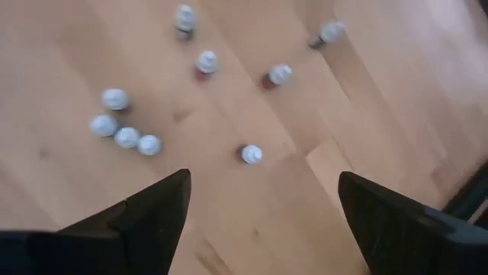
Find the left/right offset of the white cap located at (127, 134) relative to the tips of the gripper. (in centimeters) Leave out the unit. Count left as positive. +10.4
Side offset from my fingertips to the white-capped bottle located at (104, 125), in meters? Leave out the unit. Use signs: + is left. +0.121
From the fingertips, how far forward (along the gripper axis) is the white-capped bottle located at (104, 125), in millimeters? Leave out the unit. 89
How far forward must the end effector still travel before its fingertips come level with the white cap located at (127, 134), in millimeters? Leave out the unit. 91
